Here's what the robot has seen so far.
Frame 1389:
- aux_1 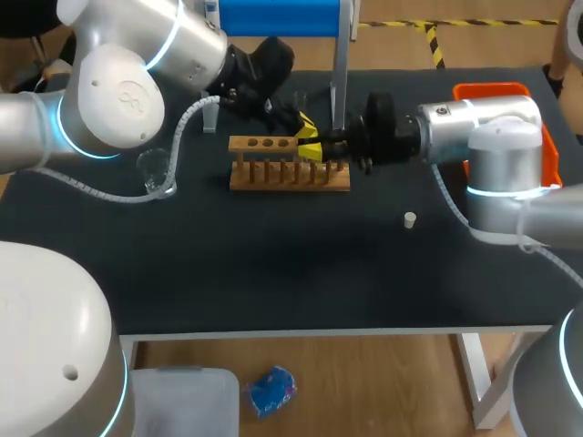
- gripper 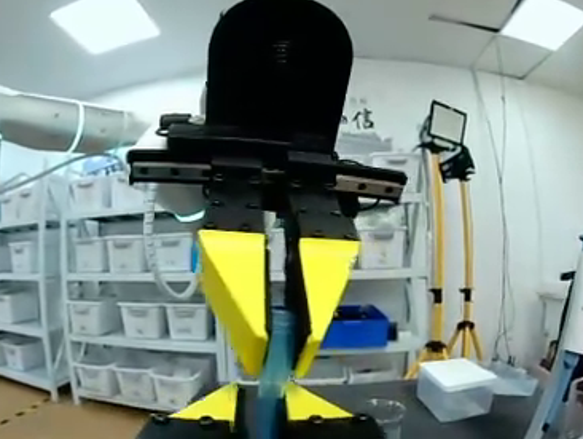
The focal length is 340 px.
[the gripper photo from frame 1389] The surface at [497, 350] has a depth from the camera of 7.0 feet.
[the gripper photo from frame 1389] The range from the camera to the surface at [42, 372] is 6.3 feet.
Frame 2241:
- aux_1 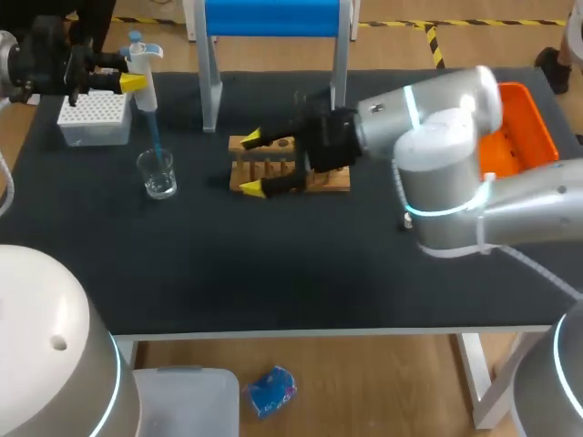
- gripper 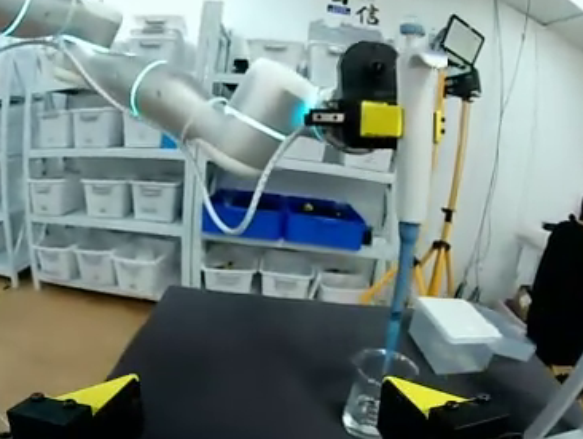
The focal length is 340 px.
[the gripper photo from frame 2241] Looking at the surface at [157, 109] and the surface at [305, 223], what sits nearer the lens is the surface at [157, 109].
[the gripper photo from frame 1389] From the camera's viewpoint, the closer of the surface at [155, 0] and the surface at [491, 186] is the surface at [155, 0].
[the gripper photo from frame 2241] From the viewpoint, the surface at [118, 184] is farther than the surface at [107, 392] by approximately 5.4 feet.
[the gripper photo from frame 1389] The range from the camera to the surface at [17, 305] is 6.5 feet.
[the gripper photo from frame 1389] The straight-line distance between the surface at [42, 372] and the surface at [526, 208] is 13.7 feet.
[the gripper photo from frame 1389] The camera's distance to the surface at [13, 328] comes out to 6.1 feet.
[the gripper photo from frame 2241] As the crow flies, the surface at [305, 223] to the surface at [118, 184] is 3.5 feet.
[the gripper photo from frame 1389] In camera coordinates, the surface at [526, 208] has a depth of 7.5 feet.
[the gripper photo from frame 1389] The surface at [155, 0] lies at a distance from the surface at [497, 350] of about 11.4 feet.
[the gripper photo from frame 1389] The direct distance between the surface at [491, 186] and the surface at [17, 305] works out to 12.9 feet.
